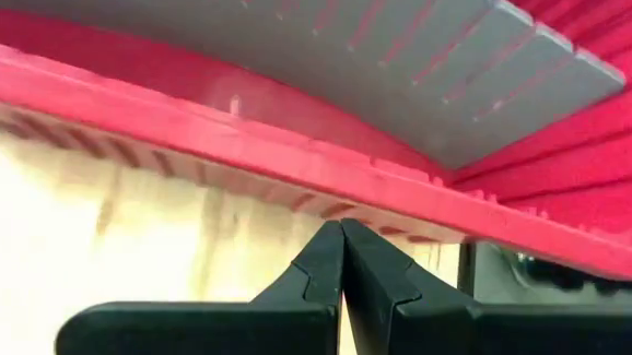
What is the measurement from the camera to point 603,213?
241 millimetres

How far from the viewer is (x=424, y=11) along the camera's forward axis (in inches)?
10.00

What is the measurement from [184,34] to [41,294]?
0.868 feet

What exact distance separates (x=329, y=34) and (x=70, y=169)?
0.862 feet

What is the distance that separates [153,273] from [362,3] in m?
0.288

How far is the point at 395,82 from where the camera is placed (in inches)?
12.97

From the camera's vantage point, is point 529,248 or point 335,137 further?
point 335,137

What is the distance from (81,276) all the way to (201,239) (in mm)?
104

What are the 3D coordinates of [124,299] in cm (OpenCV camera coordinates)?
(-16.8, 10.7, 30.5)

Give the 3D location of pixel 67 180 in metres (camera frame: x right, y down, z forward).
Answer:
(-0.224, 0.003, 0.313)

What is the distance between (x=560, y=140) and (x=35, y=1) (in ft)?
1.578

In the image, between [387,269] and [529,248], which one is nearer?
[387,269]

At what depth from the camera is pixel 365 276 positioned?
0.243 feet

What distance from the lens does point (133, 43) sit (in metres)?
0.352

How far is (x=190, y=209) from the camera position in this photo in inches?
13.19

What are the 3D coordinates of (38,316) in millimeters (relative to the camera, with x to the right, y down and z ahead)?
(-229, 115, 286)

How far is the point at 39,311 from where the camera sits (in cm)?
28.7

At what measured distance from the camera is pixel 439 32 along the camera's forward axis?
0.870ft

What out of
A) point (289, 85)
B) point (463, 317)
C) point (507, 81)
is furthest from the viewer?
point (289, 85)

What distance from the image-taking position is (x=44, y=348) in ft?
0.926

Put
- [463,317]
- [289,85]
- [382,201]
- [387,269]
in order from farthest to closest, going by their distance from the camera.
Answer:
[289,85], [382,201], [387,269], [463,317]

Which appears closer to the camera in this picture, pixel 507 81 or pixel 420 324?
pixel 420 324

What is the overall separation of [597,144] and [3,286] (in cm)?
47.4
